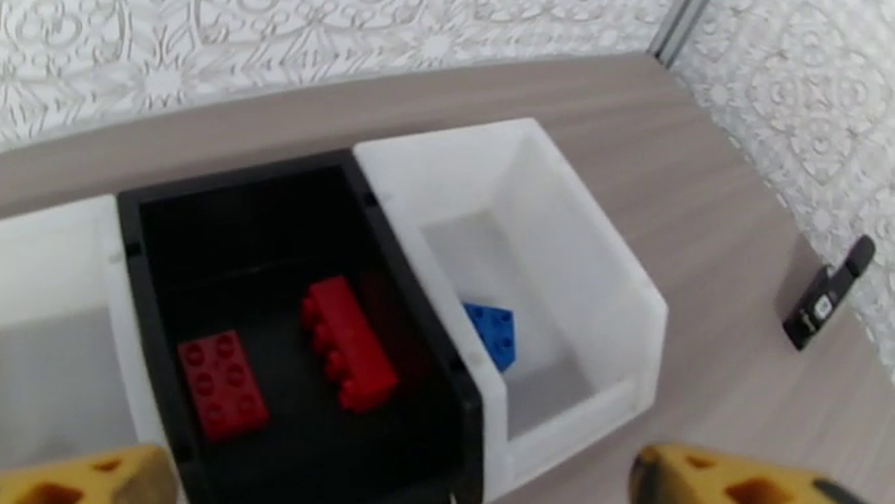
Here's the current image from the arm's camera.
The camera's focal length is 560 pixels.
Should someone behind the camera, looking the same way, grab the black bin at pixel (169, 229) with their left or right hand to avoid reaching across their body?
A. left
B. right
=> A. left
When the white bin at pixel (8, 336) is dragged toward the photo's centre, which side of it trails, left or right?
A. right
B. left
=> B. left
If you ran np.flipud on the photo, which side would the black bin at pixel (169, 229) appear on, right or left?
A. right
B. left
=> B. left
